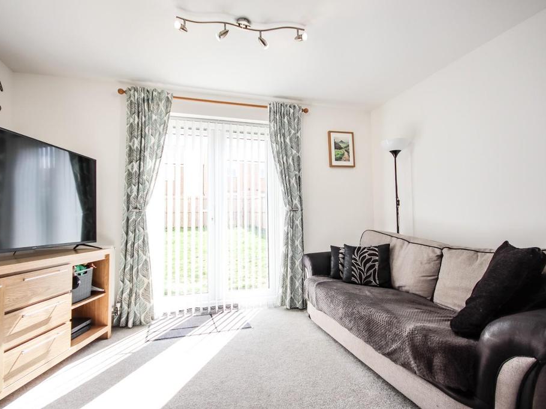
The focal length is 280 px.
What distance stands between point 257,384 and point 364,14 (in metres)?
2.63

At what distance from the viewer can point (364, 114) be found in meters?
3.86

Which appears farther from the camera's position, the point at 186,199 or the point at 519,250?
the point at 186,199

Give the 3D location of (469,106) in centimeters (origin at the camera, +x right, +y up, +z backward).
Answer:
(175, 88, -250)

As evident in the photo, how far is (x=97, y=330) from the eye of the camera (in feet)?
7.77

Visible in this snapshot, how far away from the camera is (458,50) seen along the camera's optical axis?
2439 mm

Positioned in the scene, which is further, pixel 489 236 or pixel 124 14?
pixel 489 236

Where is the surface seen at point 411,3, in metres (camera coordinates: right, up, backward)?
(0.93, 1.36, -1.90)

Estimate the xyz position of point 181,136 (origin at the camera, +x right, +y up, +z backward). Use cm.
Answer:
(-106, 79, -320)

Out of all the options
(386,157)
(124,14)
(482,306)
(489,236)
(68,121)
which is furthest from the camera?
(386,157)

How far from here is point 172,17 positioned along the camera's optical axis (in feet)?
6.59

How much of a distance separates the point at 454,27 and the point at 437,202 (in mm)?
1528

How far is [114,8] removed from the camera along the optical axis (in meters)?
1.90

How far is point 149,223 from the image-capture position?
2965 millimetres

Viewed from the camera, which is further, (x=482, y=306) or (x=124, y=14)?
(x=124, y=14)

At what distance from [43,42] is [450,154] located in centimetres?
370

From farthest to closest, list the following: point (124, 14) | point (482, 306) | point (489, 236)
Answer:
point (489, 236) > point (124, 14) > point (482, 306)

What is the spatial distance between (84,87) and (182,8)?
64.3 inches

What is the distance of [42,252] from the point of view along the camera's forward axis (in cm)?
222

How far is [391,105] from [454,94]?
2.91ft

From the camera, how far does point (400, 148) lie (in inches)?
119

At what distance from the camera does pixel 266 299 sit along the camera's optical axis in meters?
3.37

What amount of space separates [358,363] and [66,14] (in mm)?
3257
